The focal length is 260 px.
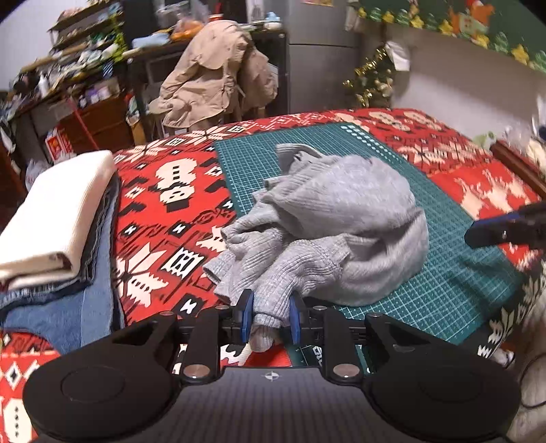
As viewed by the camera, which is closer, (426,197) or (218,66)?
(426,197)

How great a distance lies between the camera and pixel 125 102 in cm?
131.8

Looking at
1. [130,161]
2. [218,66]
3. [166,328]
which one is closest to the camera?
[166,328]

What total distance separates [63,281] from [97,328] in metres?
0.077

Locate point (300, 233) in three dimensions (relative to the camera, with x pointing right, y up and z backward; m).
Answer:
(0.021, 0.004, -0.196)

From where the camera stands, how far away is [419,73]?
103.0 centimetres

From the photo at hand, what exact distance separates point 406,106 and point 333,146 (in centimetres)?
127.4

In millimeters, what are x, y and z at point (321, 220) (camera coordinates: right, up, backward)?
(35, 13, -181)

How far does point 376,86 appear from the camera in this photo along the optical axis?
1.254 metres

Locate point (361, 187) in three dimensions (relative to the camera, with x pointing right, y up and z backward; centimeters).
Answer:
(6.9, 4.0, -18.6)

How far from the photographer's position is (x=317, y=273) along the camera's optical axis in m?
0.163

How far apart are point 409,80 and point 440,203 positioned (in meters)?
1.338

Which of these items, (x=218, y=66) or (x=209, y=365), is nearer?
(x=209, y=365)

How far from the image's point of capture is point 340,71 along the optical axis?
1420 millimetres

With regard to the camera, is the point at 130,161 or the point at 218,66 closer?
the point at 130,161

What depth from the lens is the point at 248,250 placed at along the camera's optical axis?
0.627 feet

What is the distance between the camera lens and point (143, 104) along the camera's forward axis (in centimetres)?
125.6

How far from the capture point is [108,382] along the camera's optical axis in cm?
4.7

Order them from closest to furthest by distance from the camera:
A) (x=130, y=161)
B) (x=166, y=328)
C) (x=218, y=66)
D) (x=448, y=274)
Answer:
(x=166, y=328)
(x=448, y=274)
(x=130, y=161)
(x=218, y=66)

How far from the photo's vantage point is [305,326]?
0.314 ft

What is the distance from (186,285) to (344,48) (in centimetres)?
177.9

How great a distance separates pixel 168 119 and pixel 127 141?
2.789 ft

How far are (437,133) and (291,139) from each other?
385mm
